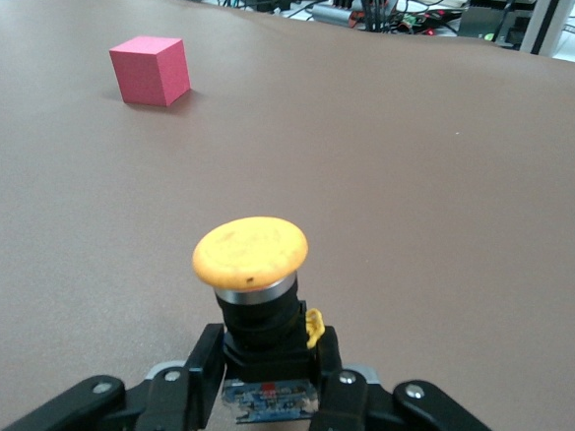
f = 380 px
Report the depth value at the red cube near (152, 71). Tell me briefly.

Looks like 0.415 metres.

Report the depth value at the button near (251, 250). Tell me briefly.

Looks like 0.124 metres.

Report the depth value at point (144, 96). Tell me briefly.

Looks like 0.438 metres.

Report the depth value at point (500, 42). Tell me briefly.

Looks like 0.623 metres.

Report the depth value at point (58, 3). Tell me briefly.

Looks like 0.922 metres.

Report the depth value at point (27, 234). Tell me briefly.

Looks like 0.274 metres.

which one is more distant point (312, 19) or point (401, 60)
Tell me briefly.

Point (312, 19) lies farther out.

